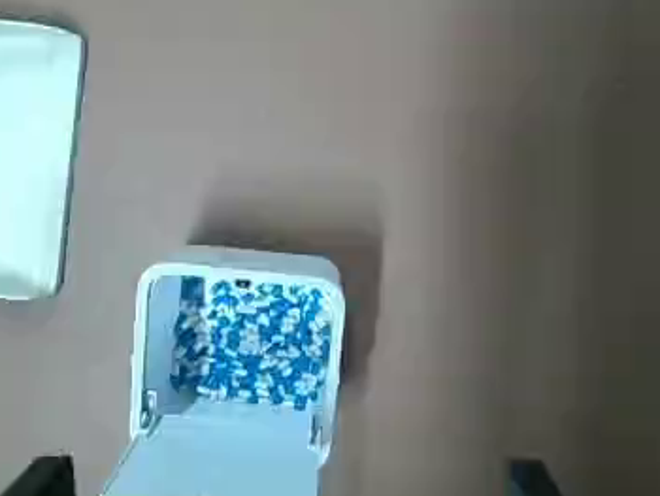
Guess how far pixel x=483, y=364 is from the lens. I need it in cm.
=> 65.5
Depth reading at pixel x=653, y=55 (cm)?
=> 61.1
Find the distance between pixel x=419, y=14 and the camera. I need it in cm.
=> 60.7
In this picture, how far from the camera is pixel x=643, y=459 (cm)?
=> 66.8
Where along the depth axis is pixel x=266, y=16, counting from the camera (cm)?
=> 60.9
Can you tell how far pixel x=472, y=306 is from the camera (cm)?
=> 64.7
distance from camera to pixel x=281, y=195 (cm)?
=> 63.2
